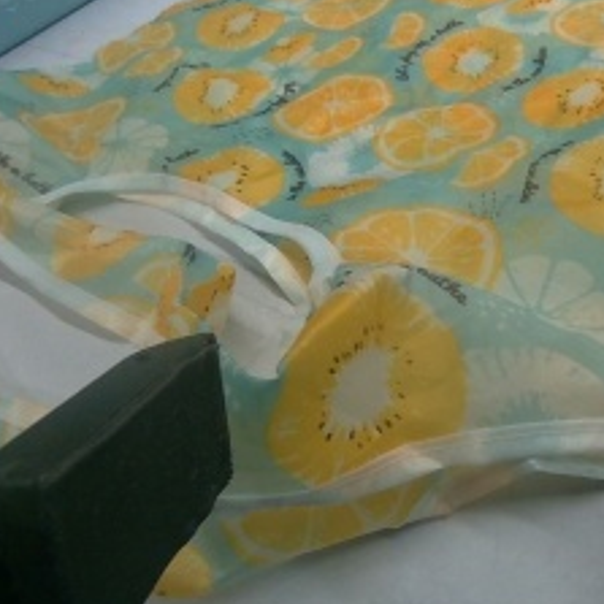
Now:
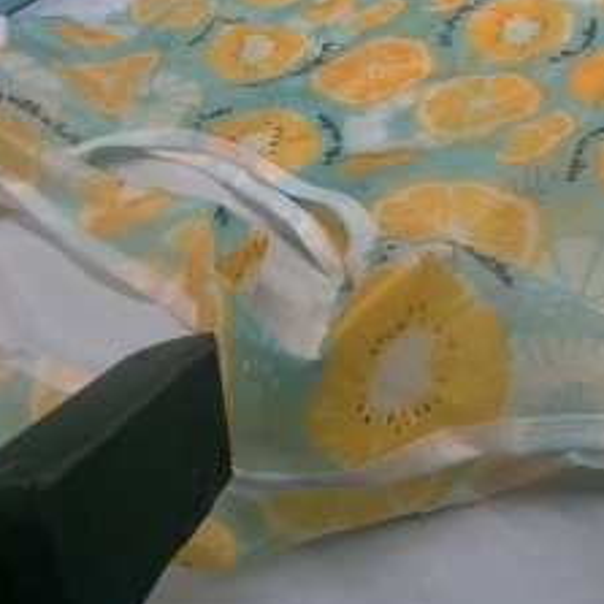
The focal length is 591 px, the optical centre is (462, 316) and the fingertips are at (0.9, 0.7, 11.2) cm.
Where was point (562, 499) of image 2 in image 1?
[526, 507]
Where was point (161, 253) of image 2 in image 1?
[132, 293]
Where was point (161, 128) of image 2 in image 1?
[129, 172]
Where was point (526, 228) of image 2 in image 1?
[483, 250]
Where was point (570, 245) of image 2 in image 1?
[525, 262]
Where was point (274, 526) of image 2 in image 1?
[247, 550]
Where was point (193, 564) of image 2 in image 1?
[168, 594]
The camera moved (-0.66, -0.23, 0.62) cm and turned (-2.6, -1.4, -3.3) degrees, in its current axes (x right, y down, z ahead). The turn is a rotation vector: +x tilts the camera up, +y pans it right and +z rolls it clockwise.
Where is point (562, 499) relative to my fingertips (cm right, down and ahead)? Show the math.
In image 1: (526, 507)
Lens distortion: small
With the camera's turn undone = (526, 507) rotated by (2.6, 1.4, 3.3) degrees = (529, 482)
Parallax in x = 529 − 562 = -33 px
Pixels from centre = 529 − 462 = 67 px
Depth = (focal length × move right − pixels from centre × move ahead) ÷ parallax = (591 × (-0.66) − 67 × 0.62) ÷ (-33) = (-390.06 − 41.54) ÷ (-33) = -431.6 ÷ (-33) = 13.1 cm
Right of the camera = (x − centre x) × depth ÷ focal length = (562 − 462) × 13.1 ÷ 591 = 2.2 cm
Down from the camera = (y − centre y) × depth ÷ focal length = (499 − 316) × 13.1 ÷ 591 = 4.1 cm
Offset = (right, down, depth) − fingertips = (2.2, 4.1, 13.1) − (0.9, 0.7, 11.2) = (1.3, 3.4, 1.9) cm
Between the fingers? no
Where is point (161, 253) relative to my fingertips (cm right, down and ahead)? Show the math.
In image 1: (132, 293)
Lens distortion: small
With the camera's turn undone = (132, 293) rotated by (2.6, 1.4, 3.3) degrees = (152, 248)
Parallax in x = 152 − 161 = -9 px, too small to triangulate
Depth by eye ≈ 19.3 cm
Right of the camera = (x − centre x) × depth ÷ focal length = (161 − 462) × 19.3 ÷ 591 = -9.8 cm
Down from the camera = (y − centre y) × depth ÷ focal length = (253 − 316) × 19.3 ÷ 591 = -2.1 cm
Offset = (right, down, depth) − fingertips = (-9.8, -2.1, 19.3) − (0.9, 0.7, 11.2) = (-10.7, -2.8, 8.1) cm
Between the fingers? no
